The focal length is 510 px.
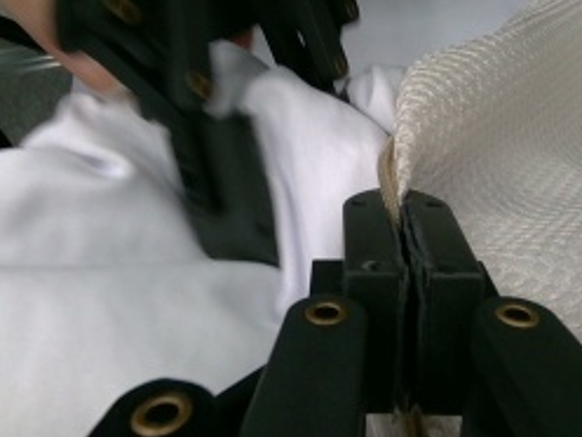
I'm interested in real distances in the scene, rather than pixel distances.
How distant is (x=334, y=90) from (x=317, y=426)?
0.421ft

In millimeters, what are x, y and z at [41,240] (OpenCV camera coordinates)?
(-85, 7, 184)

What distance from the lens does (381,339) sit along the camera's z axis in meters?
0.079

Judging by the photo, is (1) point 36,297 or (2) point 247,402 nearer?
(2) point 247,402

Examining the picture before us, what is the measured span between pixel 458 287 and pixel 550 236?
0.425ft

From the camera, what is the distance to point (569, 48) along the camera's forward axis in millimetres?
199

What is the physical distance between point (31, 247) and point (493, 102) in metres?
0.171

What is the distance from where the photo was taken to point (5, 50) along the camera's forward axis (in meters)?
1.361

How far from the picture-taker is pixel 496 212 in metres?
0.183

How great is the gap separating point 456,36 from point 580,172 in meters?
0.112

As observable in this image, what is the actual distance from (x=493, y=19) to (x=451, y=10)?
0.97 inches

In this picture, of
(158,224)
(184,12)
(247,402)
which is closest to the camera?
(247,402)

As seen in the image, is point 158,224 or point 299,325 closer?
point 299,325

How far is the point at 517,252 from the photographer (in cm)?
17.7

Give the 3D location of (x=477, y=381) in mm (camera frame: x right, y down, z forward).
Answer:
(27, 23, 71)

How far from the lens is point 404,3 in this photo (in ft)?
0.952

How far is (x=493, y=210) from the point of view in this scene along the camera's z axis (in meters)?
0.183

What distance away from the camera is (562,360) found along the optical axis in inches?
2.31

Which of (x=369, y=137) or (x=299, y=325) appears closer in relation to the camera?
(x=299, y=325)

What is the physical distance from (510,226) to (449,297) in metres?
0.122

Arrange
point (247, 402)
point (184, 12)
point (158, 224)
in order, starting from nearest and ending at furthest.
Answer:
point (247, 402), point (184, 12), point (158, 224)

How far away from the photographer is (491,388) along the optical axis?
0.201 ft

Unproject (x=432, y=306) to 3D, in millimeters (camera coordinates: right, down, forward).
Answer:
(22, 13, 76)
